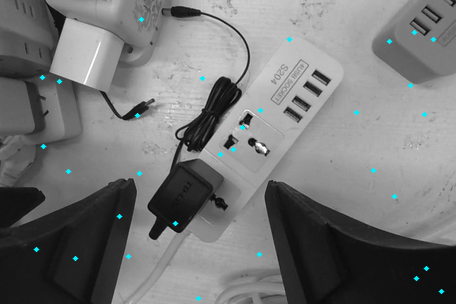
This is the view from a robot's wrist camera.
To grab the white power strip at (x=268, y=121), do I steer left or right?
Right
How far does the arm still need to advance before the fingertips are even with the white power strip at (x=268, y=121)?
Around 5.8 centimeters
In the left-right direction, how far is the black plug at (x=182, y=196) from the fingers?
Left 1.0 centimeters
